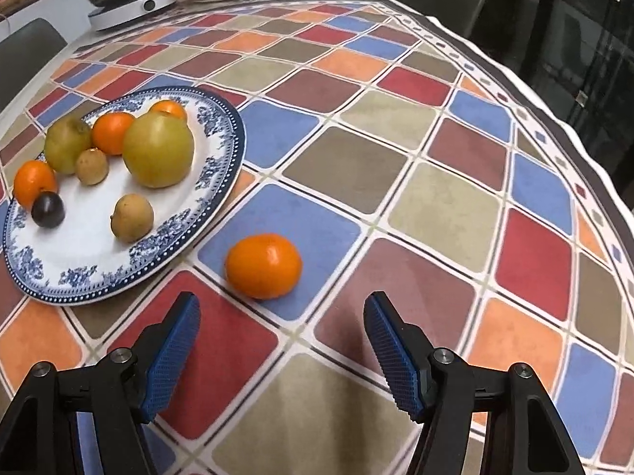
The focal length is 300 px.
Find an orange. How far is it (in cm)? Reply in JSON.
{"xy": [262, 267], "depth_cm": 12.8}
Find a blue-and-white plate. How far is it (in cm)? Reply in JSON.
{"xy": [73, 262], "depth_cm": 15.3}
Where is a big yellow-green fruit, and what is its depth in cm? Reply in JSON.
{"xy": [157, 153], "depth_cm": 16.5}
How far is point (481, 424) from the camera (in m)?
0.092
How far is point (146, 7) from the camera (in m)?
0.509
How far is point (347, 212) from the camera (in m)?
0.173
